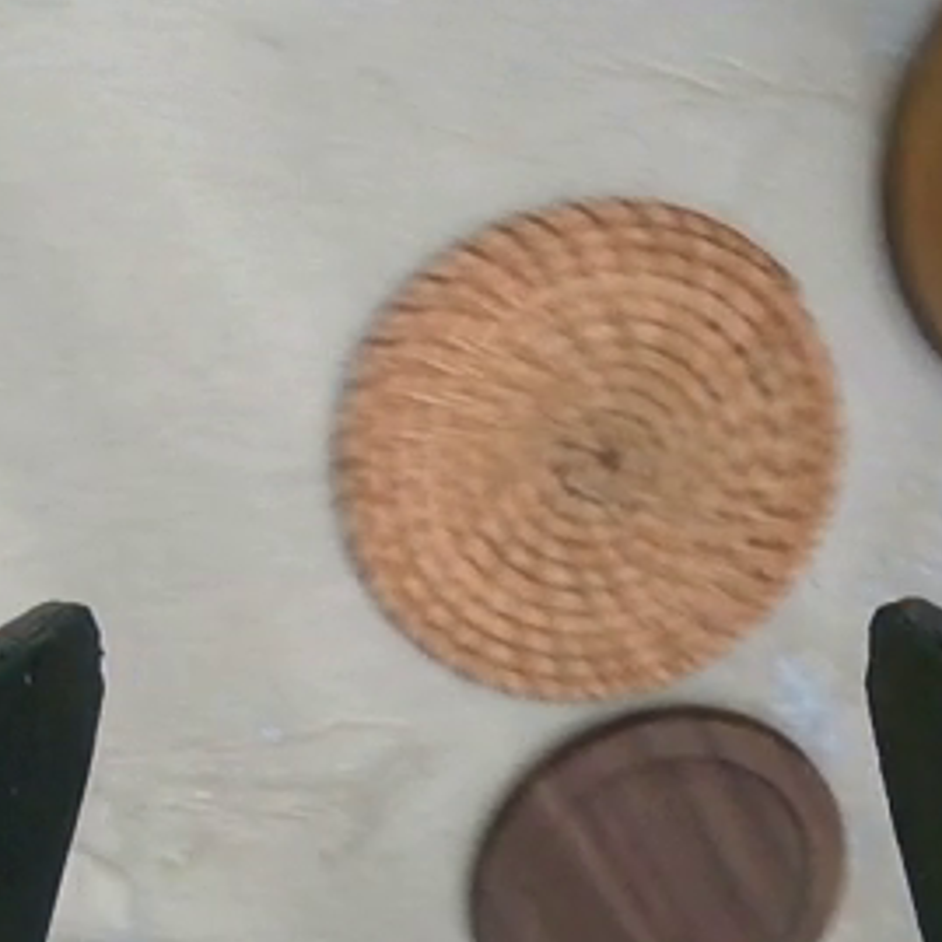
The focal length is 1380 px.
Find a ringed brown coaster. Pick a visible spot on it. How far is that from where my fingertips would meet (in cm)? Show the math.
Where the fingertips would meet: pixel (482, 627), depth: about 15.0 cm
Ringed brown coaster: pixel (590, 428), depth: about 28.6 cm
Forward = object depth - fingertip depth = 28.6 - 15.0 = 13.6 cm
Right of the fingertips: about 2.1 cm
Down from the fingertips: about -2.7 cm
Straight-line distance = sqrt(forward^2 + right^2 + down^2) = sqrt(13.6^2 + 2.1^2 + (-2.7)^2) = 14.0 cm
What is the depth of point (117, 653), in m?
0.282
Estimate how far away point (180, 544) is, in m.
0.279
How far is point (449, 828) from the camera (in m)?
0.309
